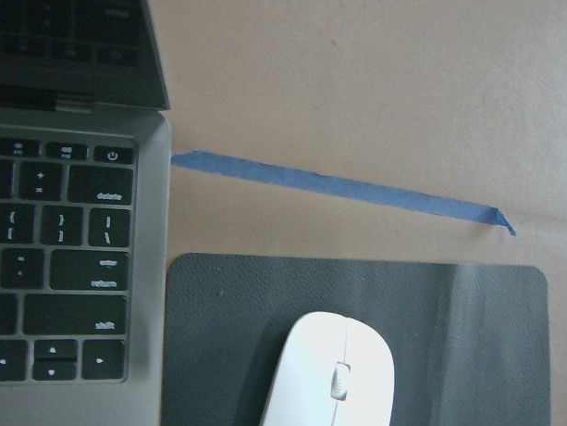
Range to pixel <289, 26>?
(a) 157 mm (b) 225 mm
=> b
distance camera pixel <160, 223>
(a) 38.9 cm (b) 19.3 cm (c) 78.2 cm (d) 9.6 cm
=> b
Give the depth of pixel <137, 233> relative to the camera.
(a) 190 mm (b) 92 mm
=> a
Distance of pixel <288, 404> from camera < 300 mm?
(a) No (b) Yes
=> b
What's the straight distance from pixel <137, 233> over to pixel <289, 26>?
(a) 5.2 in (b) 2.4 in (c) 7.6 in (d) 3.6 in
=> a
